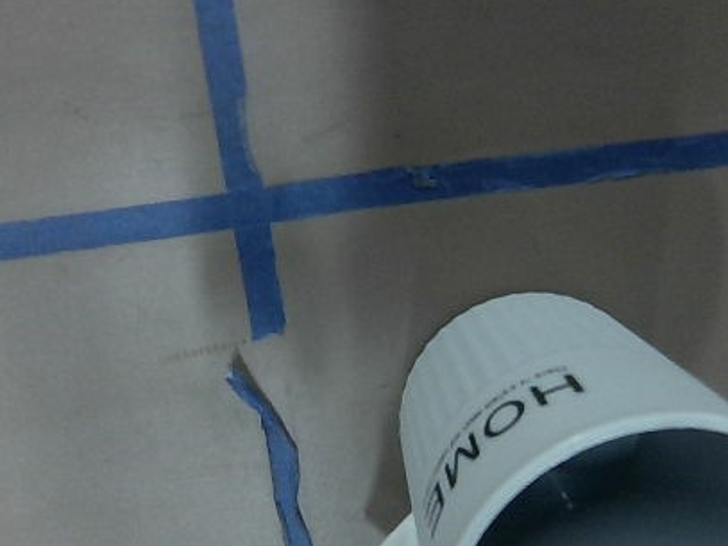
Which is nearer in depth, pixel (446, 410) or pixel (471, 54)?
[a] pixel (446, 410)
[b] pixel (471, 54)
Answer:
[a] pixel (446, 410)
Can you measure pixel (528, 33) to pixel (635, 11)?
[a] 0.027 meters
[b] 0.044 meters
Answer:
[a] 0.027 meters
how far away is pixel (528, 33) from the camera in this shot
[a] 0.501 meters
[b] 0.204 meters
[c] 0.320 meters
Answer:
[b] 0.204 meters
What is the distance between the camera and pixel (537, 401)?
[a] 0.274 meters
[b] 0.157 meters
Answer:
[b] 0.157 meters
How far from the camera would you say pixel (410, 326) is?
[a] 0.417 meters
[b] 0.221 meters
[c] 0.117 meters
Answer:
[b] 0.221 meters
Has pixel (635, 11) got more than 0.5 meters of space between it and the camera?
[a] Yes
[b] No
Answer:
[b] No
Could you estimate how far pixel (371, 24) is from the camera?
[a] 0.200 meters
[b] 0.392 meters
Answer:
[a] 0.200 meters
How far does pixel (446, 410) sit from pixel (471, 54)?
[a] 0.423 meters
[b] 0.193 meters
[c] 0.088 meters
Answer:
[c] 0.088 meters
